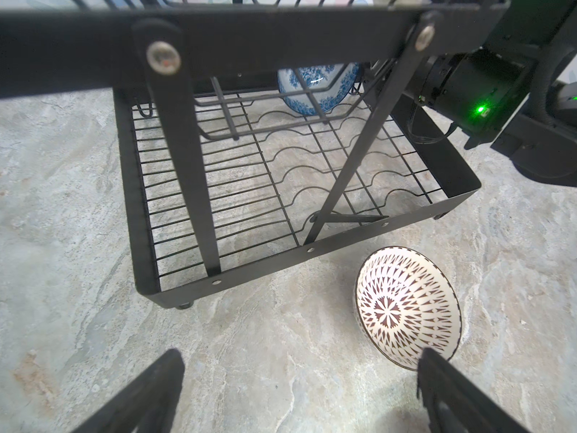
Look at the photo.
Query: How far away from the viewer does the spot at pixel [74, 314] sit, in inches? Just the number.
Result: 9.7
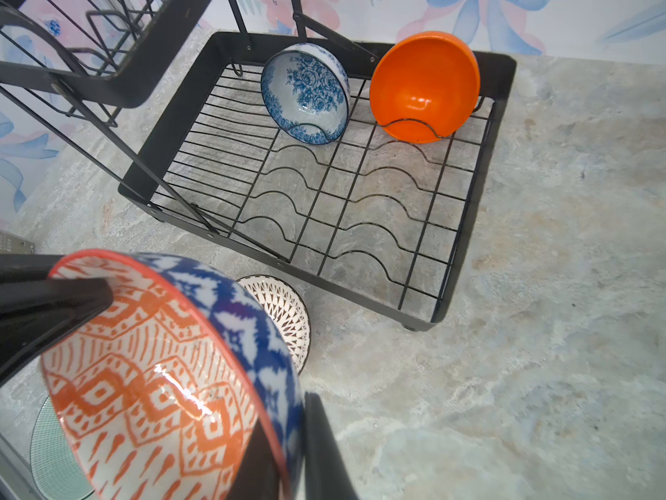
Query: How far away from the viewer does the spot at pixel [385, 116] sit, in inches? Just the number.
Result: 14.3
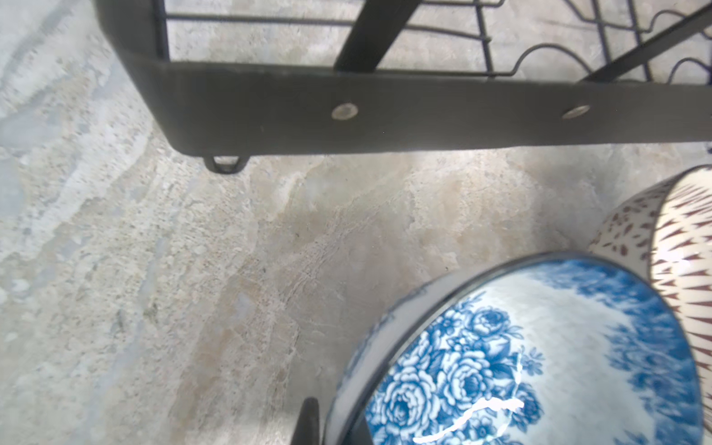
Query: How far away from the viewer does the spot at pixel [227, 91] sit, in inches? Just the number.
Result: 3.0
